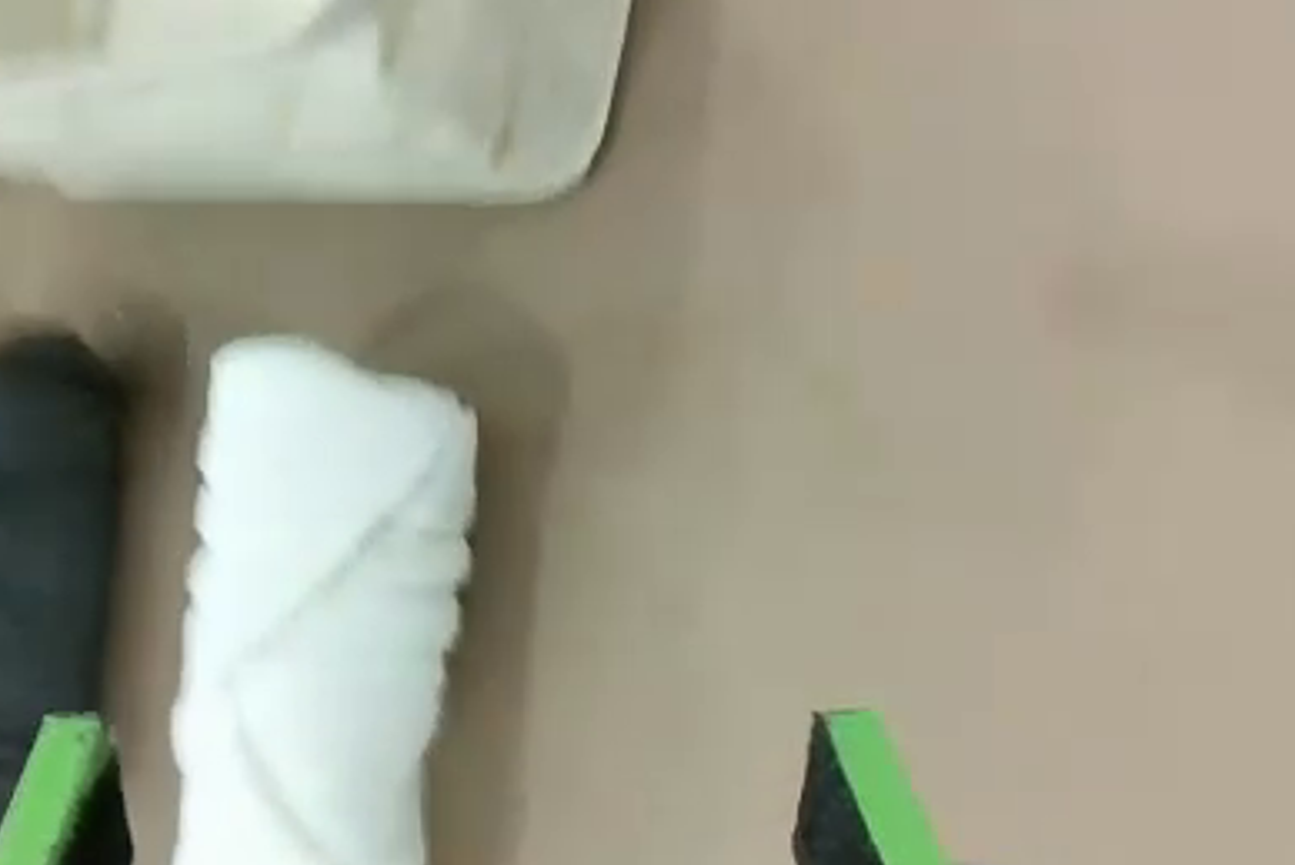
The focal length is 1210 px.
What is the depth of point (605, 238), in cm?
37.8
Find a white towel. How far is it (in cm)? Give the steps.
Position in the image: (312, 669)
Opposite edges: (182, 679), (441, 705)
Apparent size = √((441 − 182)² + (705 − 679)²) = 260 px
True size ≈ 7.9 cm
Distance from the camera = focal length × true size ÷ apparent size = 1210 × 7.9 ÷ 260 = 36.8 cm
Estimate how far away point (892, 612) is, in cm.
32.5
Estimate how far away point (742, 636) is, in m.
0.348
